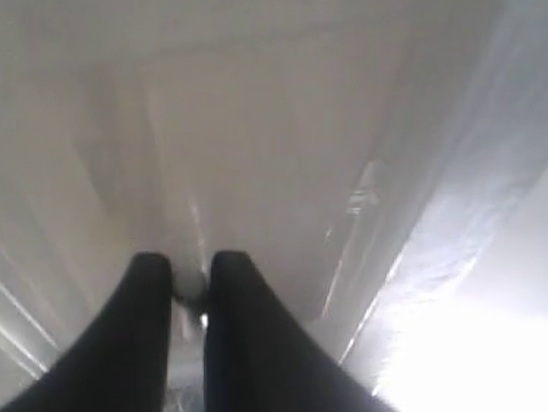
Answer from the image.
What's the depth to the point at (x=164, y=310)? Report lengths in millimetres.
96 millimetres
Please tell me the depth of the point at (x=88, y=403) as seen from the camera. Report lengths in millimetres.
72 millimetres
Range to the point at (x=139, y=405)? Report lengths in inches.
3.0 inches
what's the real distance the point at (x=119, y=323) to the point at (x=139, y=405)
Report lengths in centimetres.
1.7 centimetres
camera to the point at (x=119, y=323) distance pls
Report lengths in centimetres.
9.1 centimetres
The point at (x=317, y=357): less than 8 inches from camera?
Yes
